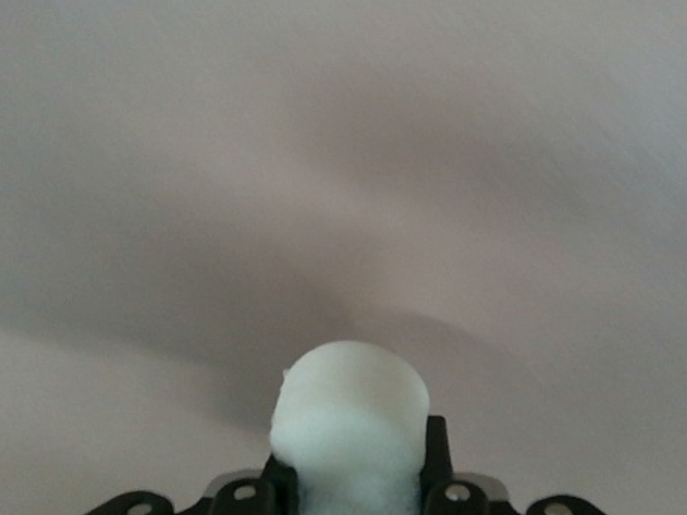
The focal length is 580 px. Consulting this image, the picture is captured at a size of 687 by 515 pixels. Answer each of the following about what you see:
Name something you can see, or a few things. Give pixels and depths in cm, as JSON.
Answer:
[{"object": "bun", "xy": [350, 427], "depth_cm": 12.9}]

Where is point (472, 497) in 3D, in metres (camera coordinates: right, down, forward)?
(0.026, 0.048, 0.115)

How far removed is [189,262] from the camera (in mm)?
184

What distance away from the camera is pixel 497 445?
0.204 meters

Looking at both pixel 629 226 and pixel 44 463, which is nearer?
pixel 629 226

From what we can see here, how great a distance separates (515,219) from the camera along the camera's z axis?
0.171 metres

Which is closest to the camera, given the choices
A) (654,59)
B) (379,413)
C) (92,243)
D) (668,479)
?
(379,413)

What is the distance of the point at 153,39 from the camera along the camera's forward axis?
0.521 ft

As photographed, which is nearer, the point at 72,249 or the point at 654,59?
the point at 654,59

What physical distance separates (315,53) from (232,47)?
22mm

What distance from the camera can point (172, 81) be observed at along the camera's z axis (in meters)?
0.163

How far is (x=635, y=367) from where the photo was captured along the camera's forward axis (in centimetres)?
18.8

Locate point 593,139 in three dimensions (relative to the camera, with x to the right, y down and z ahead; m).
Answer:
(0.072, -0.034, 0.160)

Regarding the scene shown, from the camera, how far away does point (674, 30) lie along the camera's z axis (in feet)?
0.483

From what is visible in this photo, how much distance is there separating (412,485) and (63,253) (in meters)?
0.126

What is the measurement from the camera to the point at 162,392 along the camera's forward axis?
0.203 meters

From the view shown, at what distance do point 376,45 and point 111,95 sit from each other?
7.4cm

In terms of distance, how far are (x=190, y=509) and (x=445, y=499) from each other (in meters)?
0.053
